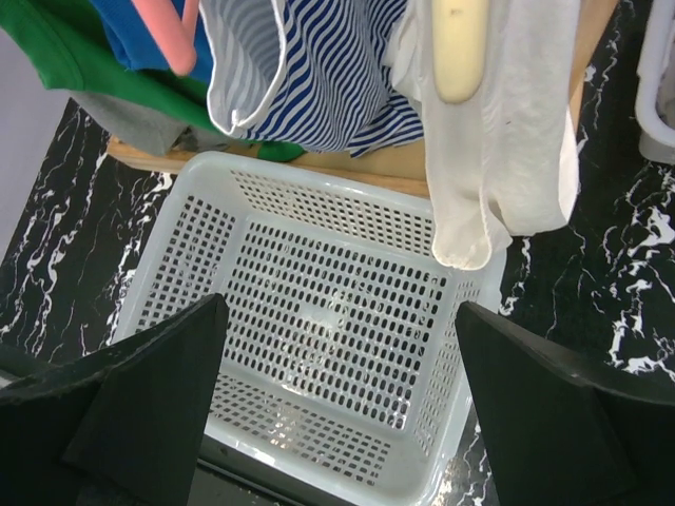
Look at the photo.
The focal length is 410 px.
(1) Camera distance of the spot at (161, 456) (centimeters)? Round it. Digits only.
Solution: 10
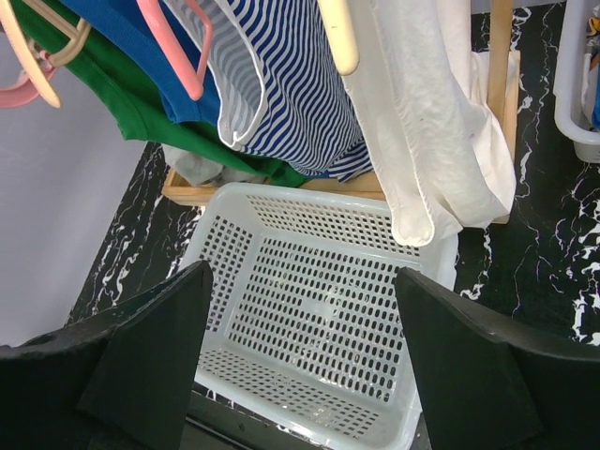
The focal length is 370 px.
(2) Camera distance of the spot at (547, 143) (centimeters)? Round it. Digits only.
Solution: 49
